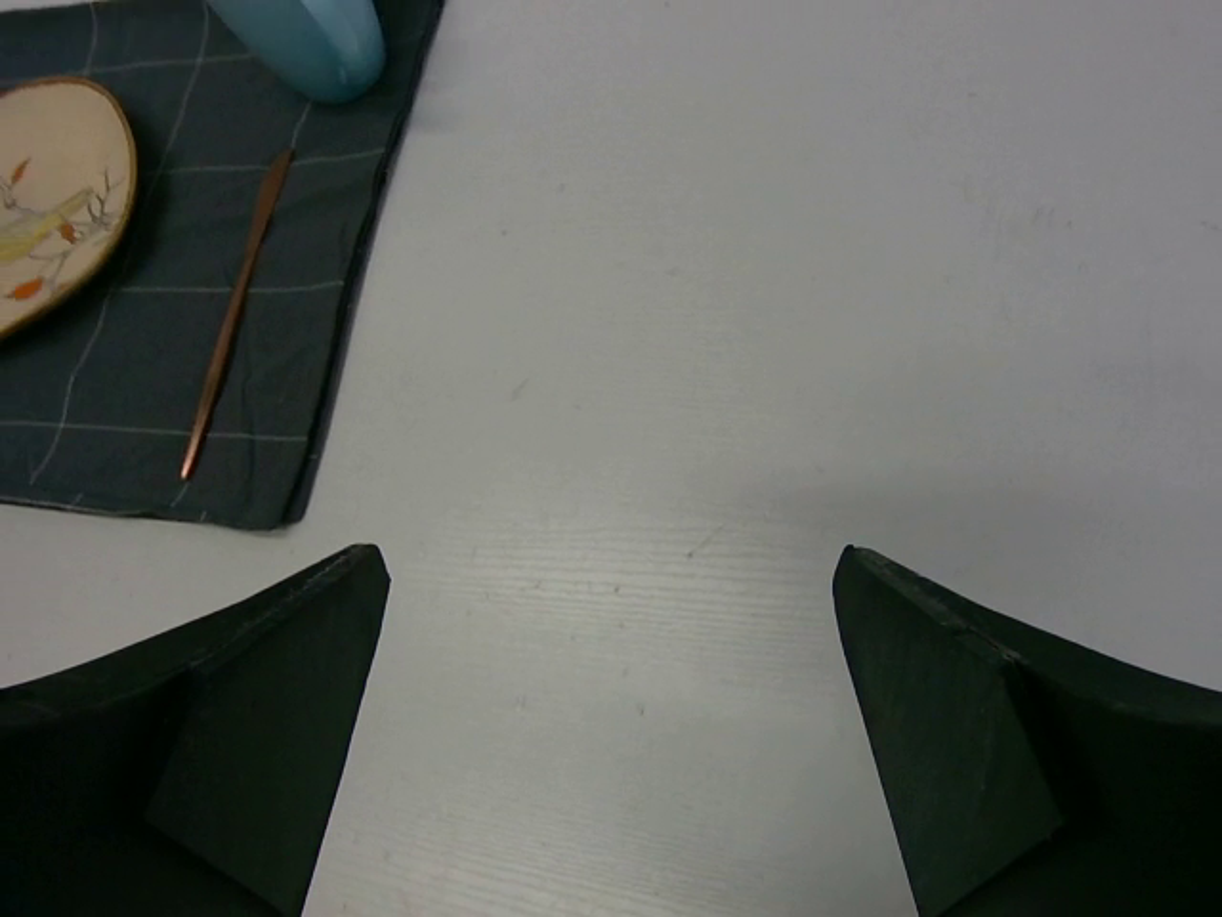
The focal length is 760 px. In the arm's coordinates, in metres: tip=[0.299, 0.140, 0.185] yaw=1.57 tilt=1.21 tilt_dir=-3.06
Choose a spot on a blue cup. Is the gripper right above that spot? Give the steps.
Blue cup: at (304, 39)
Spot straight below the gripper: (708, 646)
Offset right in the picture: about -0.196 m
Offset up in the picture: about 0.322 m
Picture right, in the arm's axes = (cos(yaw), sin(yaw)) = (cos(1.57), sin(1.57)) = (0.001, 1.000)
Picture up, in the arm's axes = (-sin(yaw), cos(yaw)) = (-1.000, 0.001)
Move = offset right * picture right + offset up * picture up = -0.196 * (0.001, 1.000) + 0.322 * (-1.000, 0.001) = (-0.322, -0.196) m
New position = tip + move = (0.299, 0.140) + (-0.322, -0.196) = (-0.023, -0.056) m
Distance to move = sqrt((-0.322)^2 + (-0.196)^2) = 0.377 m
Lined up (within 0.02 m)? 0.377 >= 0.02, so no
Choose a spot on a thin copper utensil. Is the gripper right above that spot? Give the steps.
Thin copper utensil: at (230, 325)
Spot straight below the gripper: (708, 646)
Offset right in the picture: about -0.258 m
Offset up in the picture: about 0.181 m
Picture right, in the arm's axes = (cos(yaw), sin(yaw)) = (cos(1.57), sin(1.57)) = (0.001, 1.000)
Picture up, in the arm's axes = (-sin(yaw), cos(yaw)) = (-1.000, 0.001)
Move = offset right * picture right + offset up * picture up = -0.258 * (0.001, 1.000) + 0.181 * (-1.000, 0.001) = (-0.181, -0.258) m
New position = tip + move = (0.299, 0.140) + (-0.181, -0.258) = (0.118, -0.118) m
Distance to move = sqrt((-0.181)^2 + (-0.258)^2) = 0.315 m
Lined up (within 0.02 m)? 0.315 >= 0.02, so no
